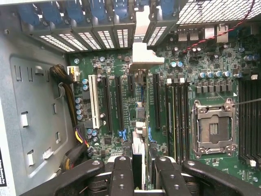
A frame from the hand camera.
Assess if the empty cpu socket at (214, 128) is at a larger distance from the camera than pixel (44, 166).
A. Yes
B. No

A.

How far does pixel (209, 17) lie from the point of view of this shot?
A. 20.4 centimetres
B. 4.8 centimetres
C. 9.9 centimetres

A.

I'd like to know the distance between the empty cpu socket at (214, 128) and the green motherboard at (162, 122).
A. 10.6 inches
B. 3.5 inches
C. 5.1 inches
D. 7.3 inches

B.

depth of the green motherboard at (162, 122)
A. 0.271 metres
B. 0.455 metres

A.

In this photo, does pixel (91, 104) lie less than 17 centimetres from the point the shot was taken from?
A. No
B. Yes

A.

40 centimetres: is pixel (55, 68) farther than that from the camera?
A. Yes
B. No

B.

